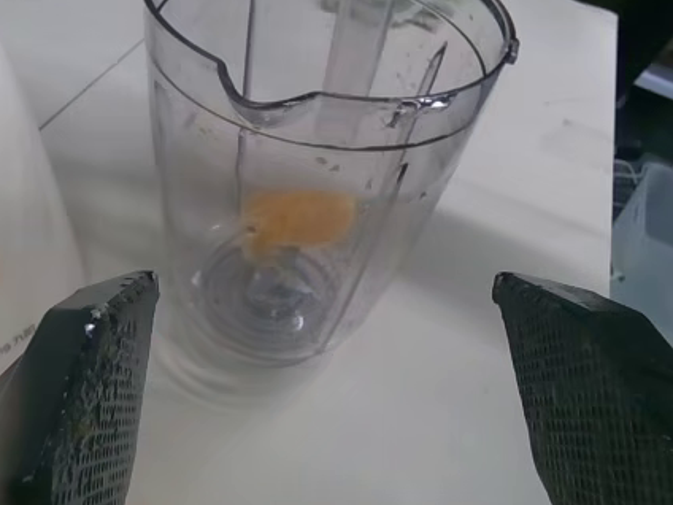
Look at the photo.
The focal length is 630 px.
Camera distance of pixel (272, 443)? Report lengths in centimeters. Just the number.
28.4
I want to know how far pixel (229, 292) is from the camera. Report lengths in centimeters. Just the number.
26.3
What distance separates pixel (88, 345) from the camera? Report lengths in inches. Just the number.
2.6
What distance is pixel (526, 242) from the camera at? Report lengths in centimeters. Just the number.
41.4
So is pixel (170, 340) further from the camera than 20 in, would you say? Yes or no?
no
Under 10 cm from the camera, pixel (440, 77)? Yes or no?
no
